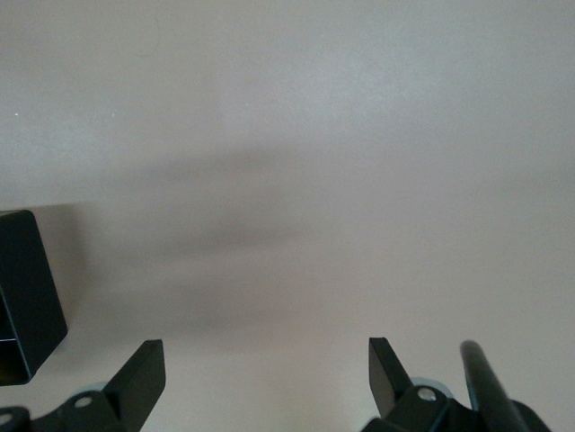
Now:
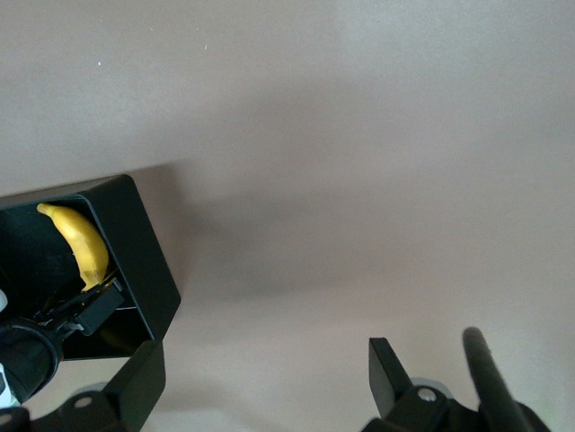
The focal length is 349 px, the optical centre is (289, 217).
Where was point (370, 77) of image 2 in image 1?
[243, 154]
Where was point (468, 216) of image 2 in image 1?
[320, 268]
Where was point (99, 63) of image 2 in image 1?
[16, 114]
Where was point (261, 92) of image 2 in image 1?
[157, 154]
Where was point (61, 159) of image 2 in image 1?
out of view
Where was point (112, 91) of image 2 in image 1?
[25, 138]
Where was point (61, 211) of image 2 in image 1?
out of view
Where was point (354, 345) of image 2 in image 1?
[230, 380]
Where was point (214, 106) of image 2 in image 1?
[116, 161]
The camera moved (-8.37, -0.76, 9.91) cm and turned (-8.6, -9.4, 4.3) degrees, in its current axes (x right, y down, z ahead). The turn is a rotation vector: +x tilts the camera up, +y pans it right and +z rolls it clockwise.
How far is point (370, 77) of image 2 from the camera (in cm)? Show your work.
In image 1: (243, 154)
Lens distortion: small
Without the rotation = (243, 154) rotated by (8.6, 9.4, -4.3) degrees = (293, 100)
Disparity in x = 293 - 370 = -77 px
Pixels from centre = 293 - 289 = 4 px
Depth = (focal length * move right - pixels from centre * move ahead) / disparity = (349 * (-8.37) - 4 * 9.91) / (-77) = (-2921.13 - 39.64) / (-77) = -2960.77 / (-77) = 38.5 cm
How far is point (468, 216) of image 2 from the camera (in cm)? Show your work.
In image 1: (320, 268)
Lens distortion: small
Without the rotation = (320, 268) rotated by (8.6, 9.4, -4.3) degrees = (380, 211)
Disparity in x = 380 - 468 = -88 px
Pixels from centre = 380 - 289 = 91 px
Depth = (focal length * move right - pixels from centre * move ahead) / disparity = (349 * (-8.37) - 91 * 9.91) / (-88) = (-2921.13 - 901.81) / (-88) = -3822.94 / (-88) = 43.4 cm
